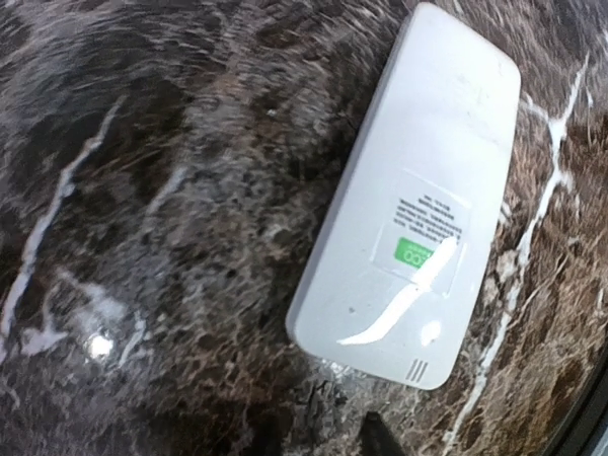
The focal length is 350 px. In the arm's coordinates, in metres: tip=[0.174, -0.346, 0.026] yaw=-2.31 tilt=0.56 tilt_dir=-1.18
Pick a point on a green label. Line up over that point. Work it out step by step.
Green label: pixel (410, 252)
Spot straight below the gripper: (312, 410)
Gap right in the image: about 0.025 m
Gap up in the image: about 0.051 m
Image right, in the arm's axes = (cos(yaw), sin(yaw)) = (cos(-2.31), sin(-2.31)) = (-0.674, -0.739)
Image up, in the arm's axes = (-sin(yaw), cos(yaw)) = (0.739, -0.674)
Move = gap right * image right + gap up * image up = 0.025 * (-0.674, -0.739) + 0.051 * (0.739, -0.674) = (0.021, -0.053) m
New position = tip + move = (0.174, -0.346) + (0.021, -0.053) = (0.195, -0.399) m
Length of the move = sqrt(0.021^2 + (-0.053)^2) = 0.057 m
Already lined up (within 0.02 m)? 0.057 >= 0.02, so no
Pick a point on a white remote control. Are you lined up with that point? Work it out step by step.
White remote control: pixel (386, 296)
Spot straight below the gripper: (312, 410)
Gap right in the image: about 0.017 m
Gap up in the image: about 0.039 m
Image right, in the arm's axes = (cos(yaw), sin(yaw)) = (cos(-2.31), sin(-2.31)) = (-0.674, -0.739)
Image up, in the arm's axes = (-sin(yaw), cos(yaw)) = (0.739, -0.674)
Move = gap right * image right + gap up * image up = 0.017 * (-0.674, -0.739) + 0.039 * (0.739, -0.674) = (0.017, -0.039) m
New position = tip + move = (0.174, -0.346) + (0.017, -0.039) = (0.191, -0.385) m
Length of the move = sqrt(0.017^2 + (-0.039)^2) = 0.043 m
Lined up (within 0.02 m)? 0.043 >= 0.02, so no
